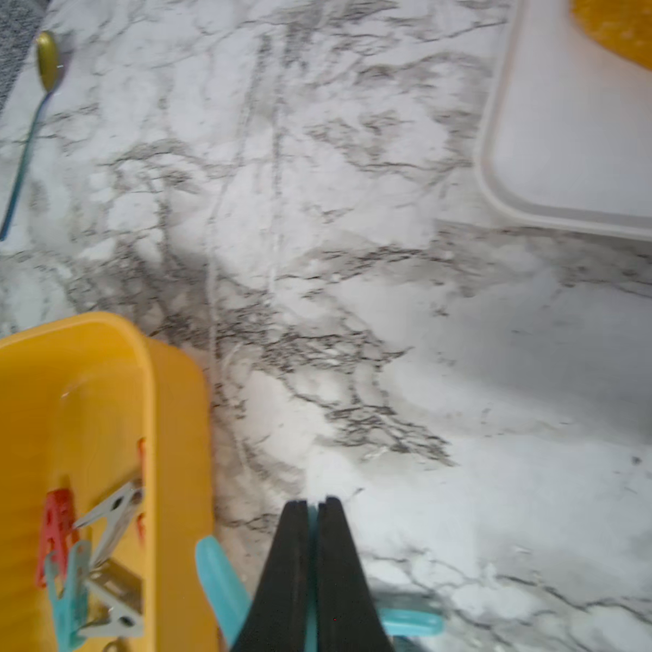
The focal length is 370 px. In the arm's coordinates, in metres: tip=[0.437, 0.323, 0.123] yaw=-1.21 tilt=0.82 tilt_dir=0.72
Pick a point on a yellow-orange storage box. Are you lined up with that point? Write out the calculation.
Yellow-orange storage box: pixel (175, 423)
Going straight down, the gripper lands at: (313, 524)
Gap right in the image ≈ -0.099 m
Gap up in the image ≈ 0.024 m
Image right, in the arm's axes = (cos(yaw), sin(yaw)) = (cos(-1.21), sin(-1.21)) = (0.353, -0.936)
Image up, in the arm's axes = (-sin(yaw), cos(yaw)) = (0.936, 0.353)
Move = gap right × image right + gap up × image up = -0.099 × (0.353, -0.936) + 0.024 × (0.936, 0.353) = (-0.012, 0.101) m
New position = tip + move = (0.437, 0.323) + (-0.012, 0.101) = (0.425, 0.424) m
Distance to move = √((-0.012)² + 0.101²) = 0.102 m
Lined up (within 0.02 m)? 0.102 ≥ 0.02, so no
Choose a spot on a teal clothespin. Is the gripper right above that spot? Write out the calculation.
Teal clothespin: pixel (220, 582)
Going straight down, the gripper lands at: (313, 524)
Gap right in the image ≈ -0.022 m
Gap up in the image ≈ -0.013 m
Image right, in the arm's axes = (cos(yaw), sin(yaw)) = (cos(-1.21), sin(-1.21)) = (0.353, -0.936)
Image up, in the arm's axes = (-sin(yaw), cos(yaw)) = (0.936, 0.353)
Move = gap right × image right + gap up × image up = -0.022 × (0.353, -0.936) + (-0.013) × (0.936, 0.353) = (-0.020, 0.016) m
New position = tip + move = (0.437, 0.323) + (-0.020, 0.016) = (0.417, 0.339) m
Distance to move = √((-0.020)² + 0.016²) = 0.026 m
Lined up (within 0.02 m)? 0.026 ≥ 0.02, so no
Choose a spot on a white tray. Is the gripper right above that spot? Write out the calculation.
White tray: pixel (650, 187)
Going straight down, the gripper lands at: (313, 524)
Gap right in the image ≈ 0.134 m
Gap up in the image ≈ 0.127 m
Image right, in the arm's axes = (cos(yaw), sin(yaw)) = (cos(-1.21), sin(-1.21)) = (0.353, -0.936)
Image up, in the arm's axes = (-sin(yaw), cos(yaw)) = (0.936, 0.353)
Move = gap right × image right + gap up × image up = 0.134 × (0.353, -0.936) + 0.127 × (0.936, 0.353) = (0.166, -0.081) m
New position = tip + move = (0.437, 0.323) + (0.166, -0.081) = (0.603, 0.242) m
Distance to move = √(0.166² + (-0.081)²) = 0.185 m
Lined up (within 0.02 m)? 0.185 ≥ 0.02, so no
